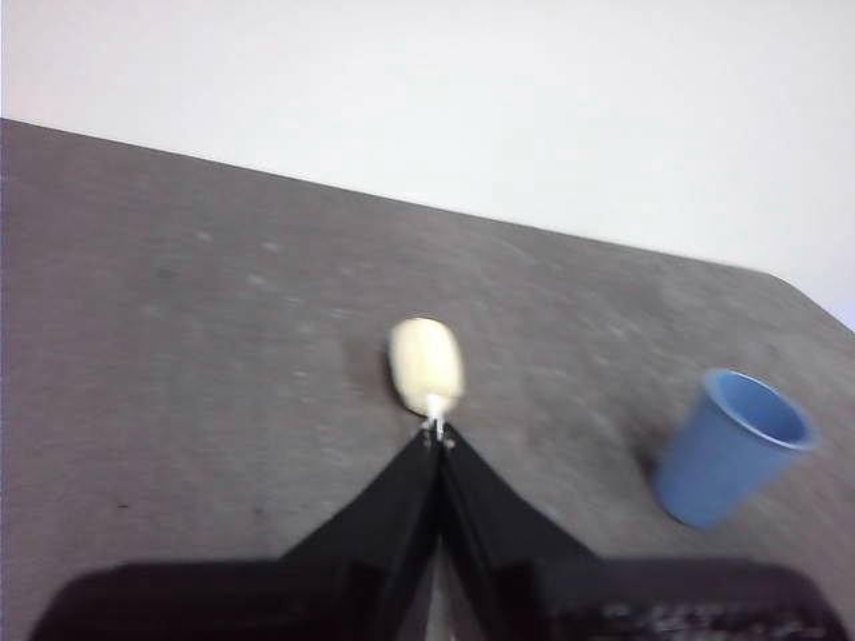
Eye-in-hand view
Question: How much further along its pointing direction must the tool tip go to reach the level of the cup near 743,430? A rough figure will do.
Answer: 10 inches

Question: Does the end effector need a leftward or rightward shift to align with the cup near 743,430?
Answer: right

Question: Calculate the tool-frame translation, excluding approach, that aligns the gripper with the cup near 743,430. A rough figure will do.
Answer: right by 8 inches, down by 6 inches

